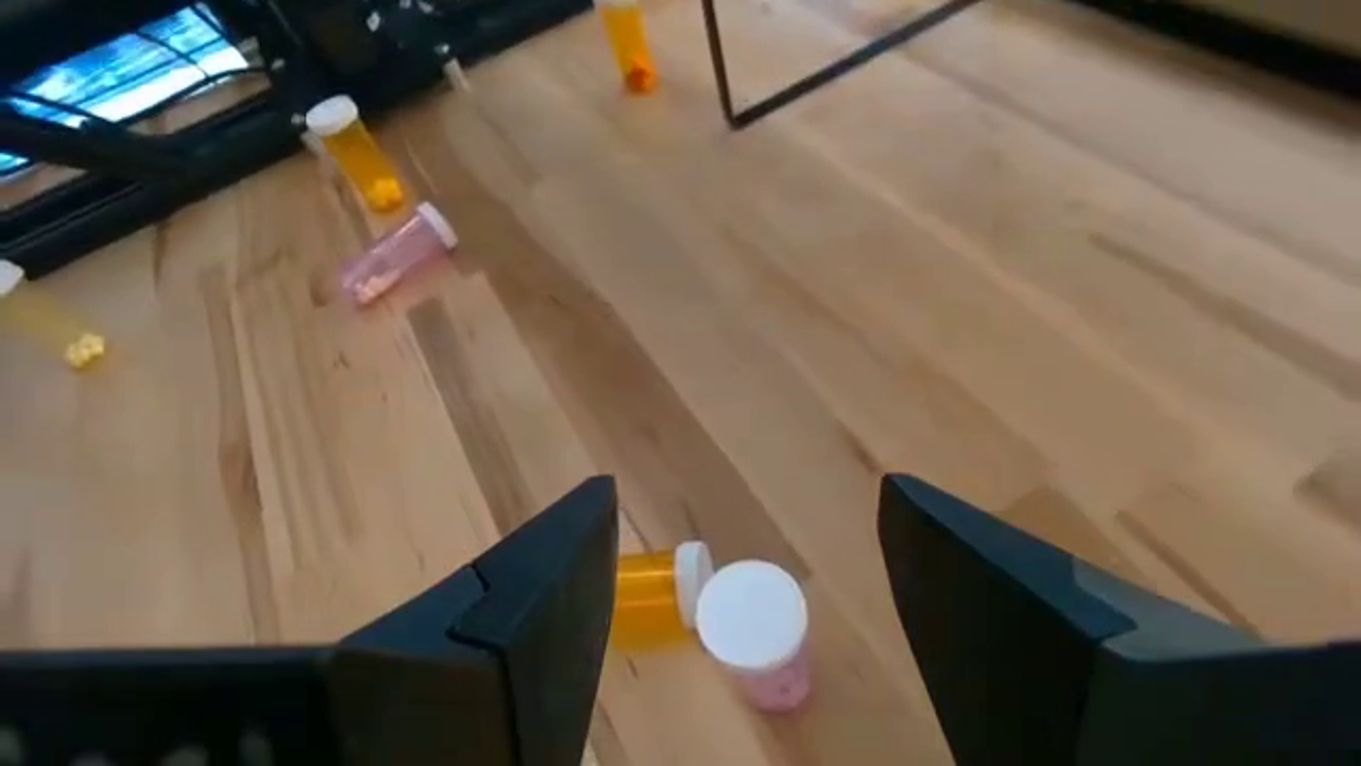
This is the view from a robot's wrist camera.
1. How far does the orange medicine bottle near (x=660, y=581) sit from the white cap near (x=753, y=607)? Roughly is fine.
6cm
